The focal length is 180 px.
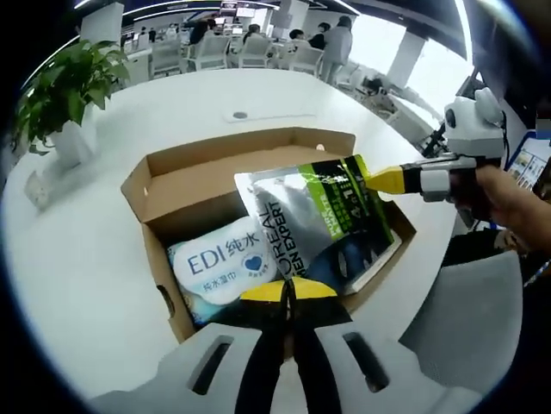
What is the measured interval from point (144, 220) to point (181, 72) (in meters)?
2.950

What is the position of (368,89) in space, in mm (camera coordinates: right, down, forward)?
(2038, -2664, 3463)

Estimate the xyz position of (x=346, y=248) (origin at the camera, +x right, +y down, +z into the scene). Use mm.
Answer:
(55, 43, 152)

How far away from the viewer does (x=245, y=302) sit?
81mm

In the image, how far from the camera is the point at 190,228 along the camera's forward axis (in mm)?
174

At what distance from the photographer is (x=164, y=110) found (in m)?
0.403

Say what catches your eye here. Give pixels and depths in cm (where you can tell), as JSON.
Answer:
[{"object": "open cardboard shoe box", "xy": [172, 185], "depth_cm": 20.4}, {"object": "round white desk", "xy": [95, 259]}]

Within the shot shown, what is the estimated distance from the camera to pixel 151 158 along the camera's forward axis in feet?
0.747

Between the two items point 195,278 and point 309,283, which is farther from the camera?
point 195,278

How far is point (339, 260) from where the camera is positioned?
0.476ft

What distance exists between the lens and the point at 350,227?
0.162 metres

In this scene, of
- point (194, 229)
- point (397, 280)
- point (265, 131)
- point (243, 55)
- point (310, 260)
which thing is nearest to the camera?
point (310, 260)

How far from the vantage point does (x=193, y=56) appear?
1.611m

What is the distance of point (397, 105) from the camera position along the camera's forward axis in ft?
5.587

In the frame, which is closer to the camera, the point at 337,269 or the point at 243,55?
the point at 337,269

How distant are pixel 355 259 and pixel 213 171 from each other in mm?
215

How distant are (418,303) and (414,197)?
289 mm

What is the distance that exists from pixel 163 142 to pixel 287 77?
778 mm
